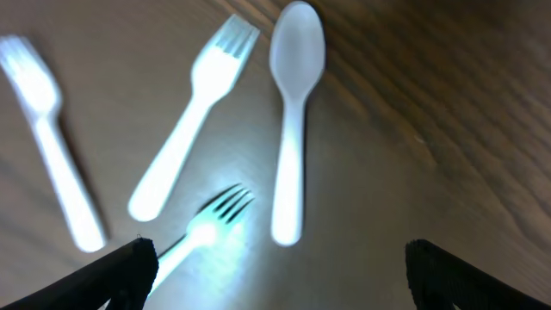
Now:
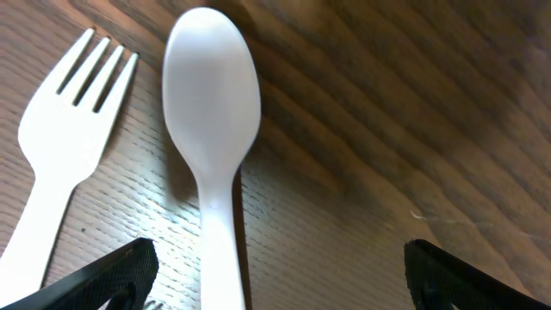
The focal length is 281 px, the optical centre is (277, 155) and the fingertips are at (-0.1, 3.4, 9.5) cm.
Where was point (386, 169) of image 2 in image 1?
[399, 105]
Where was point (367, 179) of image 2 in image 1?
[386, 111]
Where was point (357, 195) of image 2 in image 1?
[379, 121]
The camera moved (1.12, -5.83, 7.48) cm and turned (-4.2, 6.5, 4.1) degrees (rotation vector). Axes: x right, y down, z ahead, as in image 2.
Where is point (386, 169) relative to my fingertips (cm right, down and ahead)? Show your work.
In image 1: (399, 105)
Lens distortion: small
With the camera's turn undone = (399, 105) rotated by (4.2, -6.5, -4.1) degrees = (360, 79)
Parallax in y = 79 - 169 = -90 px
Pixels from centre = 79 - 155 = -76 px
Depth = (focal length * move down - pixels from centre * move ahead) / parallax = (281 * (-5.83) - (-76) * 7.48) / (-90) = (-1638.23 - (-568.48)) / (-90) = -1069.75 / (-90) = 11.9 cm
Right of the camera = (x - centre x) * depth / focal length = (386 - 277) * 11.9 / 281 = 4.6 cm
Down from the camera = (y - centre y) * depth / focal length = (169 - 155) * 11.9 / 281 = 0.6 cm
Offset = (right, down, depth) - fingertips = (4.6, 0.6, 11.9) - (-0.1, 3.4, 9.5) = (4.7, -2.8, 2.4) cm
If I closed now, would that point be between the fingertips? no
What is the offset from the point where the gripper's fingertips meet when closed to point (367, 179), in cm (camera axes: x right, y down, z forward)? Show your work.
In image 1: (386, 111)
Lens distortion: small
With the camera's turn undone = (386, 111) rotated by (4.2, -6.5, -4.1) degrees = (348, 85)
Parallax in y = 85 - 179 = -94 px
Pixels from centre = 85 - 155 = -70 px
Depth = (focal length * move down - pixels from centre * move ahead) / parallax = (281 * (-5.83) - (-70) * 7.48) / (-94) = (-1638.23 - (-523.6)) / (-94) = -1114.63 / (-94) = 11.9 cm
Right of the camera = (x - centre x) * depth / focal length = (367 - 277) * 11.9 / 281 = 3.8 cm
Down from the camera = (y - centre y) * depth / focal length = (179 - 155) * 11.9 / 281 = 1.0 cm
Offset = (right, down, depth) - fingertips = (3.8, 1.0, 11.9) - (-0.1, 3.4, 9.5) = (3.9, -2.4, 2.4) cm
If I closed now, would that point be between the fingertips? no
